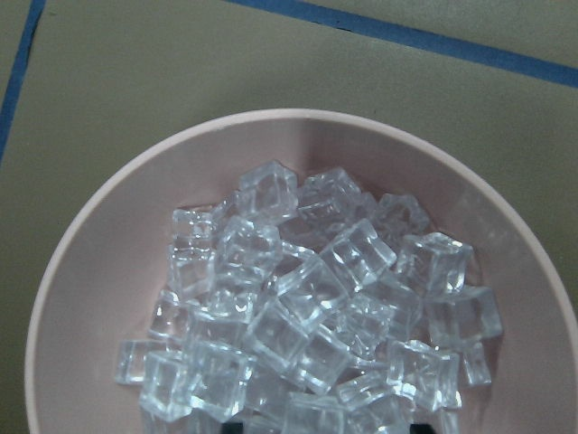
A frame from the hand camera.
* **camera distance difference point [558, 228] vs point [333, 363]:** 4.3cm
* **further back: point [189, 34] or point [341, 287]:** point [189, 34]
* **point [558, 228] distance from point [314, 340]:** 15.1cm
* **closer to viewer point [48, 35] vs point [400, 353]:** point [400, 353]
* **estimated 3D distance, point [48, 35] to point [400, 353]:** 27.8cm
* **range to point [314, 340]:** 18.5cm
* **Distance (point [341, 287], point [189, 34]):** 17.7cm
